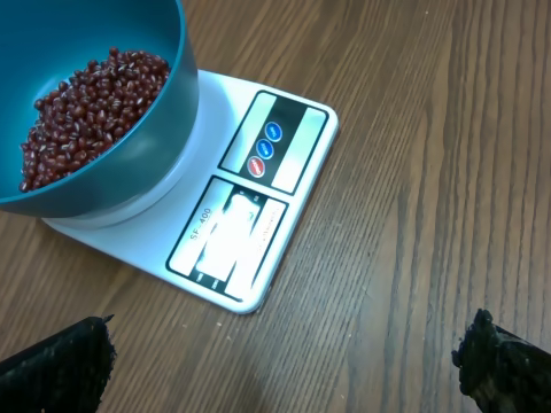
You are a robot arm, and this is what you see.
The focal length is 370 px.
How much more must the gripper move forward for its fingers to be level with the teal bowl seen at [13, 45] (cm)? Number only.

20.2

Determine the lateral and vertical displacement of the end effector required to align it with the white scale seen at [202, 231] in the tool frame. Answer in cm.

left: 5.8, then down: 4.5

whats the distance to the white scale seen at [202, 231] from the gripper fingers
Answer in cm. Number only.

15.3

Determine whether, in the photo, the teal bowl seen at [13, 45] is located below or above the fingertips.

above

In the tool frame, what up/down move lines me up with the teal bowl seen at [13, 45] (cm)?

up: 6.1

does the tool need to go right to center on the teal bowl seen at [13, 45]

no

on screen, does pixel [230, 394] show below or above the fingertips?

below

